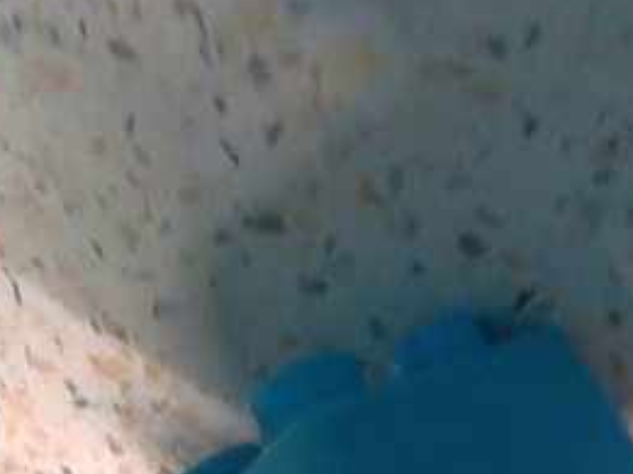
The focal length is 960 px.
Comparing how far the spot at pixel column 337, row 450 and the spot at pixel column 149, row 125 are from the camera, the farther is the spot at pixel column 149, row 125.
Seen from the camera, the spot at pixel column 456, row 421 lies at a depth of 7.6 cm.
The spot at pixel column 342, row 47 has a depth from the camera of 8.0 cm.
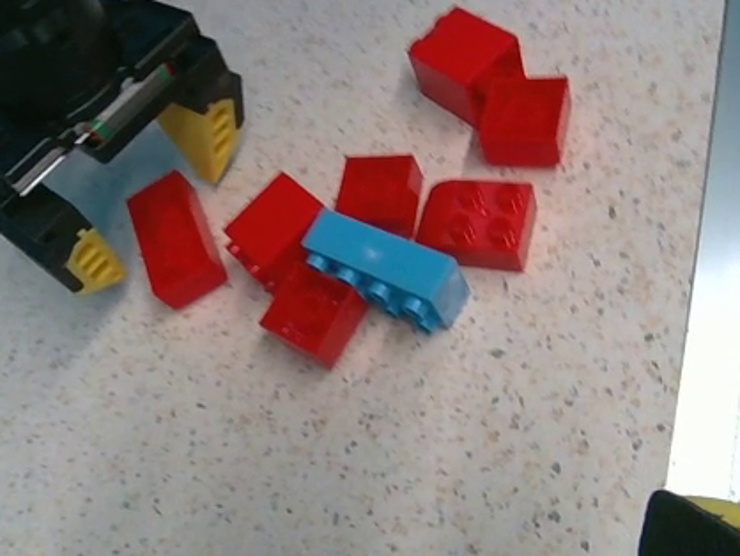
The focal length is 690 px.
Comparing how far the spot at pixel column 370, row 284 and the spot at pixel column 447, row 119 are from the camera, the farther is the spot at pixel column 447, row 119.
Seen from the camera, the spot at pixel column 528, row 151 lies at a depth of 29.3 cm.
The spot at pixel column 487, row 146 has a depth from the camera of 29.6 cm.
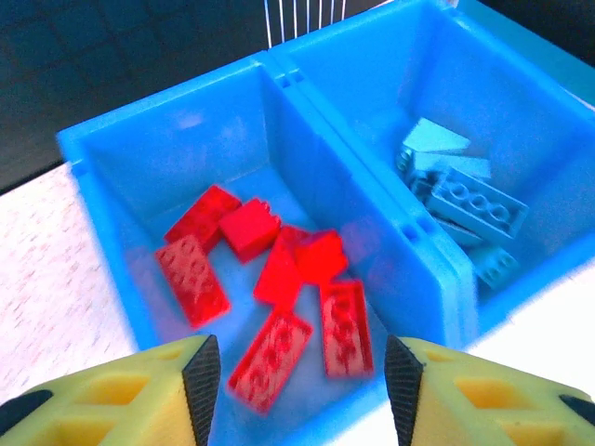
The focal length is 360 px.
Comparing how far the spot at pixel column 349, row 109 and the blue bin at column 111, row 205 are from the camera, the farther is the spot at pixel column 349, row 109.
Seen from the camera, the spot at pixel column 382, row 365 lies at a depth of 26.0 cm.
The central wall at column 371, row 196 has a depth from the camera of 20.3 cm.
